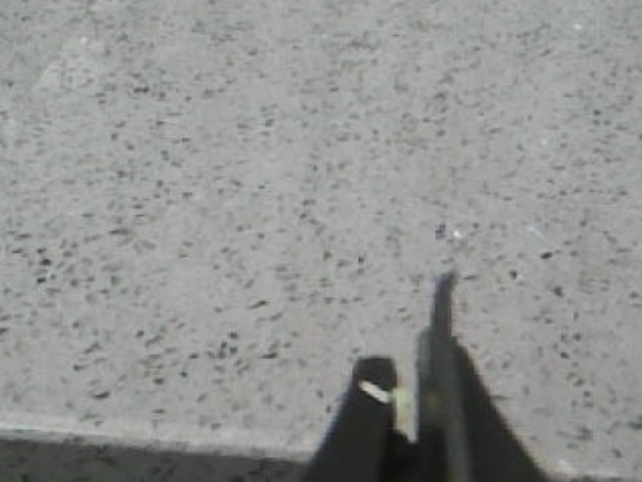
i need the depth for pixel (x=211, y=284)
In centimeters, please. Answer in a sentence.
Pixel (x=211, y=284) sits 21.0 cm from the camera.
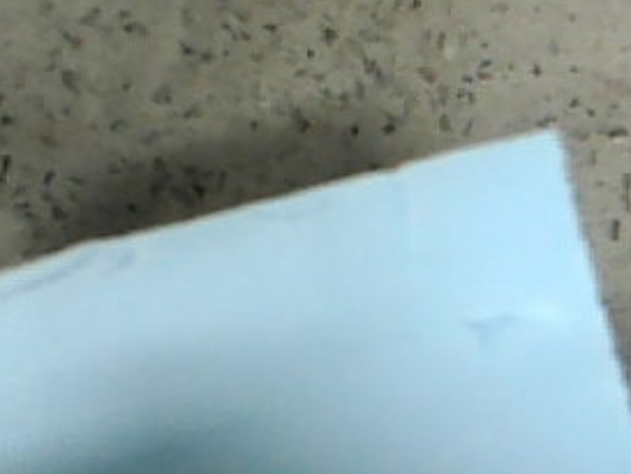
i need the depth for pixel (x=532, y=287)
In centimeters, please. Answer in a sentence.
Pixel (x=532, y=287) sits 10.4 cm from the camera.
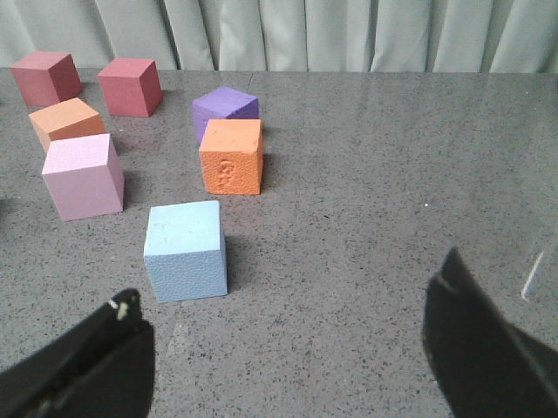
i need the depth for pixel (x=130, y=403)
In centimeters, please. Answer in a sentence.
Pixel (x=130, y=403) sits 10.2 cm from the camera.
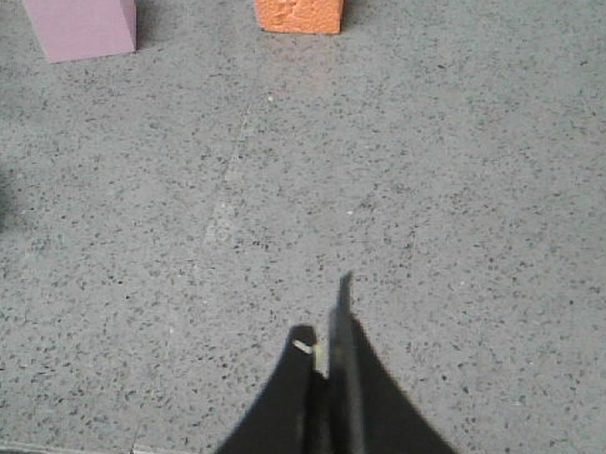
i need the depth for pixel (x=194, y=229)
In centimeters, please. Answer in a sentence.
Pixel (x=194, y=229) sits 33.5 cm from the camera.
